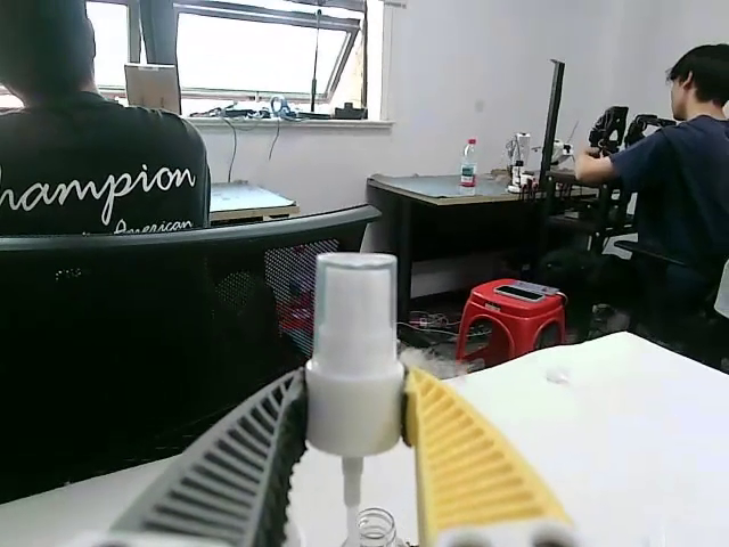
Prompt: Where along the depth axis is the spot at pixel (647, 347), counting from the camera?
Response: 25.6 inches

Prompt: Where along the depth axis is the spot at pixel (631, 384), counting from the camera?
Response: 22.2 inches

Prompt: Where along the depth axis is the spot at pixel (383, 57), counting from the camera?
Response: 92.6 inches

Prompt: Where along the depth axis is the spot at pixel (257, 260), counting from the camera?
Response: 21.6 inches

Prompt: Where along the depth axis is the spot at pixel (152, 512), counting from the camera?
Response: 3.1 inches

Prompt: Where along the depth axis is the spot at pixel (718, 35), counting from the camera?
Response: 107.4 inches

